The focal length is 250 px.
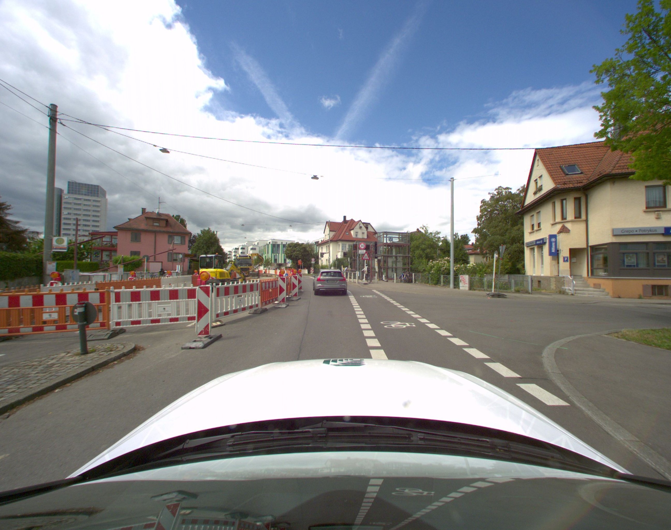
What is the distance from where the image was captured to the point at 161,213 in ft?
144

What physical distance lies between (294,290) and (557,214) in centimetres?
2032

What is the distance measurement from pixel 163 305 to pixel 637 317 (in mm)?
17544

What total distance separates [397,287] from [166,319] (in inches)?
596

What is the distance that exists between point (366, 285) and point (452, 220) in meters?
8.31

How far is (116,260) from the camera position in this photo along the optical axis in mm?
33989

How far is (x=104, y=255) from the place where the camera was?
42581mm

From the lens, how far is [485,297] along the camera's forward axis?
542 inches

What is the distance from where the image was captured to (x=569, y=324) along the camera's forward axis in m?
7.00

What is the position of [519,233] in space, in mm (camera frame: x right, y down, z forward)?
(27297, -4520, 38297)

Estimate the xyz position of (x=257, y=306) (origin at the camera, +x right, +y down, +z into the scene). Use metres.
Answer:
(-2.85, 1.46, 8.62)

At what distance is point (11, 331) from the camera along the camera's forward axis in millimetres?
5529

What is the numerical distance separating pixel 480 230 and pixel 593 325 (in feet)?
143

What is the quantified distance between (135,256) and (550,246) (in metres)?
47.6

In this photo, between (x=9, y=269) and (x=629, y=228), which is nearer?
(x=9, y=269)

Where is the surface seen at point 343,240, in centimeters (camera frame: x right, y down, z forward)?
(74, -487, 5431)

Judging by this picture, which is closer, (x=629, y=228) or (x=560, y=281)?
(x=629, y=228)

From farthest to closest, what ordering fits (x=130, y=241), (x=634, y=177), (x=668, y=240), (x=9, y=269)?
(x=130, y=241), (x=668, y=240), (x=9, y=269), (x=634, y=177)

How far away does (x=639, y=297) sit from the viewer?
49.5 ft

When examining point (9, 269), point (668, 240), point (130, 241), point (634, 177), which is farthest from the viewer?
point (130, 241)

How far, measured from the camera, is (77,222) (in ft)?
62.9

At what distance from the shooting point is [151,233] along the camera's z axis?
39642 millimetres

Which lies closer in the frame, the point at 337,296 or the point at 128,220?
the point at 337,296
